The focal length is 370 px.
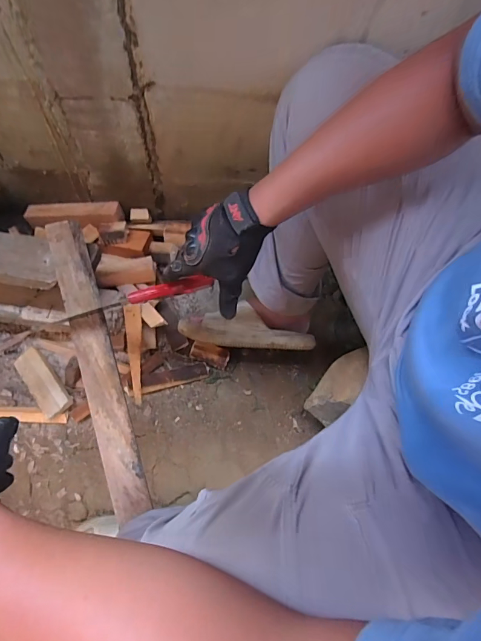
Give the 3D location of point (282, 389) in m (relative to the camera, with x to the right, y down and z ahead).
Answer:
(0.083, 0.155, 0.847)

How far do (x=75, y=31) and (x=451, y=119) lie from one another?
0.473 metres

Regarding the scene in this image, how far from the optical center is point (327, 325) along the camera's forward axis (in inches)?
36.08

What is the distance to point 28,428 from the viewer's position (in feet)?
2.470

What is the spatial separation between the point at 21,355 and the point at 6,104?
0.500 m

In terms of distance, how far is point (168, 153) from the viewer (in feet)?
2.260

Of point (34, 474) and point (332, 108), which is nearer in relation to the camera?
point (332, 108)

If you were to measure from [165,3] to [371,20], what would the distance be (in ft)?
0.830

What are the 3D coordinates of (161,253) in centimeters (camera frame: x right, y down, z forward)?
(-18.6, -14.9, 82.6)

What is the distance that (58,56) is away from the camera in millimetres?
505

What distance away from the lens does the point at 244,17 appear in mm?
460

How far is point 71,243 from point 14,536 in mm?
517

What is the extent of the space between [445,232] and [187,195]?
507mm

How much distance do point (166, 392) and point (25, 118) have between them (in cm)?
59.6

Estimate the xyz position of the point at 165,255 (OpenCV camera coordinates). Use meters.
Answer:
(-0.176, -0.146, 0.822)

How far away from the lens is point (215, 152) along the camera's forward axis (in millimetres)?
677

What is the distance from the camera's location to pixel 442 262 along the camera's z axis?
48.3cm

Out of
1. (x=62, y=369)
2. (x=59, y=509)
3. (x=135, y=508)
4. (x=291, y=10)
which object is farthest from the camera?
(x=62, y=369)

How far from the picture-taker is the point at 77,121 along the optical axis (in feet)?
2.024

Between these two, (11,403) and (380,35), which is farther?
(11,403)

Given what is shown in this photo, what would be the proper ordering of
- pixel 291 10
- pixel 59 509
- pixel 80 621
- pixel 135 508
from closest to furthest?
pixel 80 621
pixel 291 10
pixel 135 508
pixel 59 509

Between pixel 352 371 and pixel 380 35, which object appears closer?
pixel 380 35

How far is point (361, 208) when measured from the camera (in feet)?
1.572
